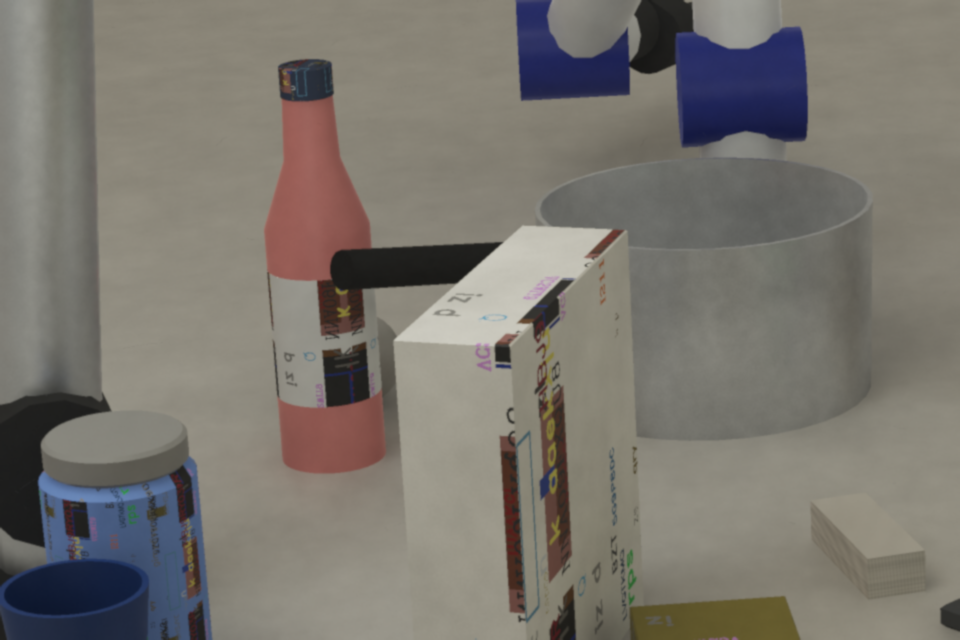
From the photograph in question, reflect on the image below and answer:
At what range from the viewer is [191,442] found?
5.976ft

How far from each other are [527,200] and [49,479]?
2.914 feet

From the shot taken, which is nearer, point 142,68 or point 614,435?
point 614,435

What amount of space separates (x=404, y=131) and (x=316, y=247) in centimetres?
79.0

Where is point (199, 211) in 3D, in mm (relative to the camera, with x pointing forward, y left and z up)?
(2304, 209, 81)

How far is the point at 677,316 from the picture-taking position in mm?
1753

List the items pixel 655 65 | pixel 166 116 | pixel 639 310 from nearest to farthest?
pixel 639 310
pixel 655 65
pixel 166 116

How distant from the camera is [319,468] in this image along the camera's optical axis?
1.76 m

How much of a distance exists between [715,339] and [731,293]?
0.094 ft

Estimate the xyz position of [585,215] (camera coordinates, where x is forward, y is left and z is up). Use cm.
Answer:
(190.4, -6.5, 6.4)

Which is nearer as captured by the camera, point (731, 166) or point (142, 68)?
point (731, 166)

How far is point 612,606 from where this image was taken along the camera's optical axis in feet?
4.91

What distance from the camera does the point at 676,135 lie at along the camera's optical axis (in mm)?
2438

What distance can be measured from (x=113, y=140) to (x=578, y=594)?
46.02 inches

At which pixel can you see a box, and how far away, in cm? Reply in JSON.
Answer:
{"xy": [524, 445], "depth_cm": 135.5}

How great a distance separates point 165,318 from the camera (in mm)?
2056

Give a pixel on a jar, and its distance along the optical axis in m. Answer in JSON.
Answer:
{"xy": [131, 509], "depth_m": 1.422}

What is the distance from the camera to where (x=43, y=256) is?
1491mm

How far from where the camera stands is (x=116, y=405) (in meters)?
1.89
